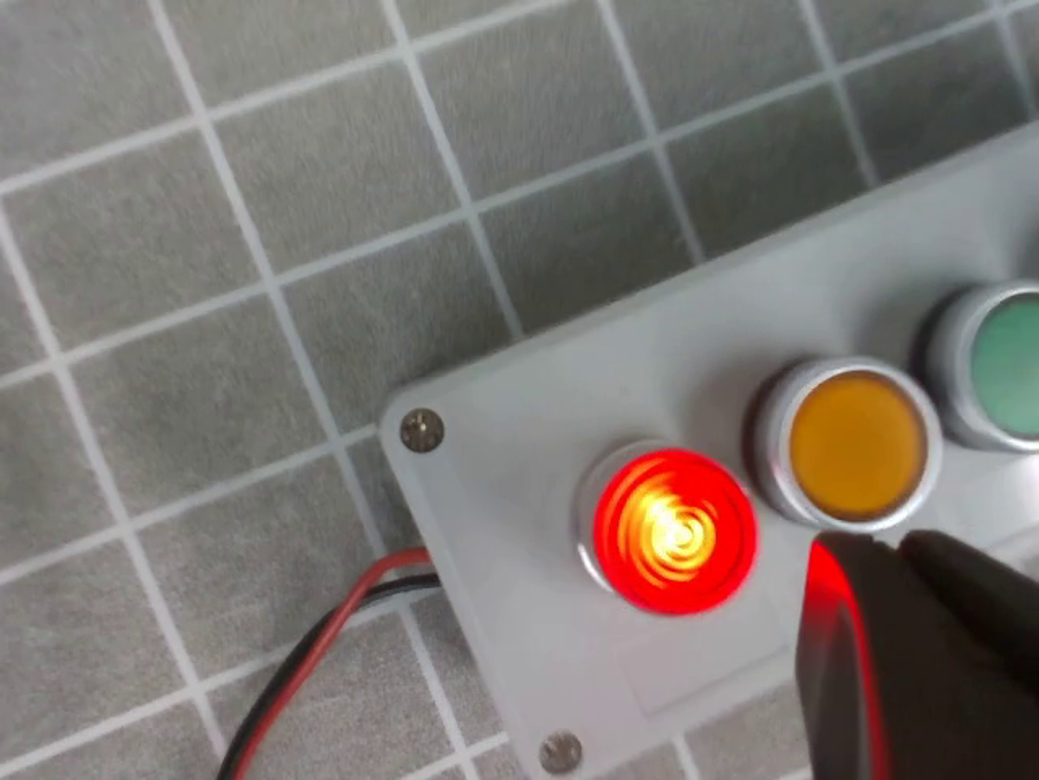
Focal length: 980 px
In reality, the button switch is 1 inch wide.
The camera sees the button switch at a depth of 6 inches.
